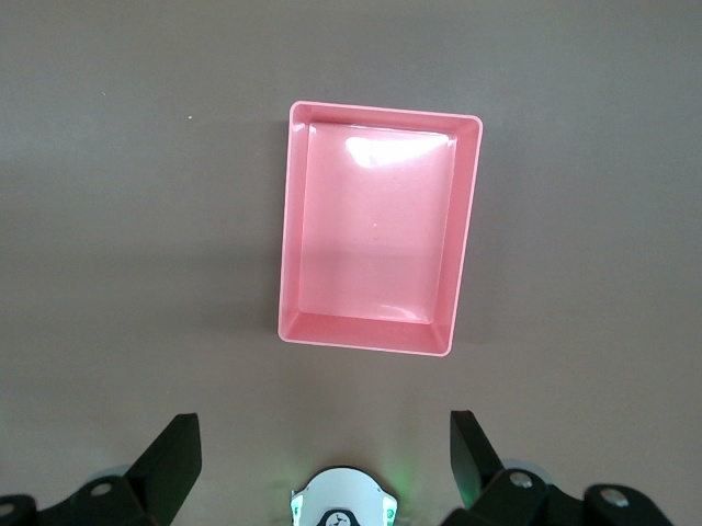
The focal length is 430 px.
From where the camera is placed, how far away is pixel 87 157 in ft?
2.128

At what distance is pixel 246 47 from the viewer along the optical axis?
606mm

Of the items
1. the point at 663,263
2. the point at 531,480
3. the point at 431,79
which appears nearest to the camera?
the point at 531,480

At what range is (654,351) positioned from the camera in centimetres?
67.6

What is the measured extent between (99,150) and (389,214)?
1.497ft

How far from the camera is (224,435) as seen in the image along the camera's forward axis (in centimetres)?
74.1

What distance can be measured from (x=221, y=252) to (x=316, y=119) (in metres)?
0.253

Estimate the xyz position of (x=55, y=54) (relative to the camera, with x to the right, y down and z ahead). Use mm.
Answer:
(-438, -310, 618)

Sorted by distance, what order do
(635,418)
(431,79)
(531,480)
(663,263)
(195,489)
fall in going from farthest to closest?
(195,489)
(635,418)
(663,263)
(431,79)
(531,480)

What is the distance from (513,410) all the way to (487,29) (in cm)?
59.3

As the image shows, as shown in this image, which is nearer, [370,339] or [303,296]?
[370,339]

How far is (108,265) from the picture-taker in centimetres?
68.4

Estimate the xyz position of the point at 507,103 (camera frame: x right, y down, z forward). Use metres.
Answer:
(0.221, -0.232, 0.607)

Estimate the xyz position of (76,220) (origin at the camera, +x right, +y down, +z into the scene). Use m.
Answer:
(-0.442, -0.070, 0.671)

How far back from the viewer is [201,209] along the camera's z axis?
0.658 metres

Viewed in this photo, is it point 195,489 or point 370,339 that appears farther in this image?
point 195,489

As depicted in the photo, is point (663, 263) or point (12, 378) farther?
point (12, 378)

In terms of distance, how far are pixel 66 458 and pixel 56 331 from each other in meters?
0.247

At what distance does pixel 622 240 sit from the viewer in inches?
25.23

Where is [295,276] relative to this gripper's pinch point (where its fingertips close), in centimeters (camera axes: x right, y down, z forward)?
(-7.7, -4.1, 48.3)

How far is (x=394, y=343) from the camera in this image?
2.008 feet

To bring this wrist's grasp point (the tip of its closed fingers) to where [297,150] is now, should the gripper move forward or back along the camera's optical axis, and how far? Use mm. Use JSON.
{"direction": "forward", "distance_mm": 418}

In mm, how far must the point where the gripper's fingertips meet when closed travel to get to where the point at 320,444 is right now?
628

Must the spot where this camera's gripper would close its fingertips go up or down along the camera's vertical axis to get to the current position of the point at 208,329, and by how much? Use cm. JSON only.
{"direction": "down", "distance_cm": 4.7}

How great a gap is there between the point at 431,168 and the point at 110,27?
20.03 inches

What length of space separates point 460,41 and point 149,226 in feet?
1.775

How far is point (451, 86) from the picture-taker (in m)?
0.605
